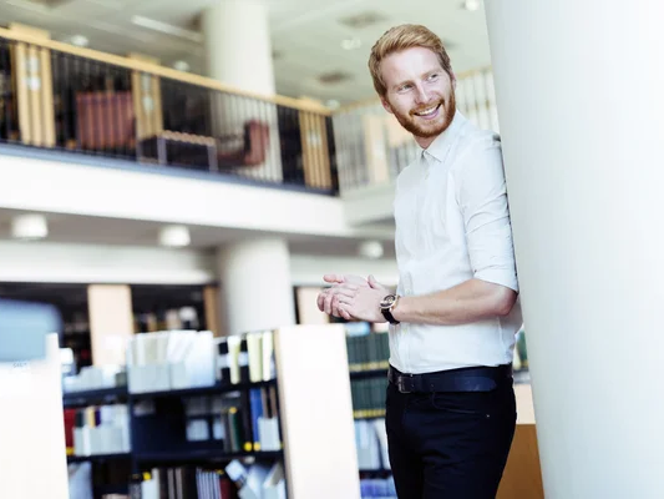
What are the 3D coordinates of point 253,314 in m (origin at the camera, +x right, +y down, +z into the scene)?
(-0.91, 0.75, 10.24)

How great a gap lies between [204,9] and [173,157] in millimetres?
1881

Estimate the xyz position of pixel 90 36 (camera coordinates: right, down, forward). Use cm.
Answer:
(-314, -276, 1150)

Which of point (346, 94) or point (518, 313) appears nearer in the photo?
point (518, 313)

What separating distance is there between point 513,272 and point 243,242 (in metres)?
8.99

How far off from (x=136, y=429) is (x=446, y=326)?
454cm

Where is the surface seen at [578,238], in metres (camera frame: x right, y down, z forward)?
(0.38, -0.02, 1.36)

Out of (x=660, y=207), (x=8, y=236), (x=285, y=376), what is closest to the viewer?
(x=660, y=207)

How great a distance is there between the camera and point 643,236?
128cm

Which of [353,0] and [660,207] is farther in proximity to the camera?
[353,0]

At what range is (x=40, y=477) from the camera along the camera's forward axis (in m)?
2.17

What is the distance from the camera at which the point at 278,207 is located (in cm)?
1007

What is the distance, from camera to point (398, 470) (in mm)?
1672

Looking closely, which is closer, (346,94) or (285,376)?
(285,376)

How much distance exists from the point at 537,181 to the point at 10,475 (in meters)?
1.44

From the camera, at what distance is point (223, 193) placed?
9437mm

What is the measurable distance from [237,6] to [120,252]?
3.35m

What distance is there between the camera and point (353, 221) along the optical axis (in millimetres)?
10940

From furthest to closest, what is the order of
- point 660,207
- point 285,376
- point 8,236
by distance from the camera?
point 8,236 → point 285,376 → point 660,207

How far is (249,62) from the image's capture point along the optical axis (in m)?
10.9

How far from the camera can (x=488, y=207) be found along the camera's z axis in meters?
1.53

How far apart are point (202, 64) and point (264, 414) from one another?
8.81 metres

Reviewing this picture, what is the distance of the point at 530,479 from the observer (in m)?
2.40
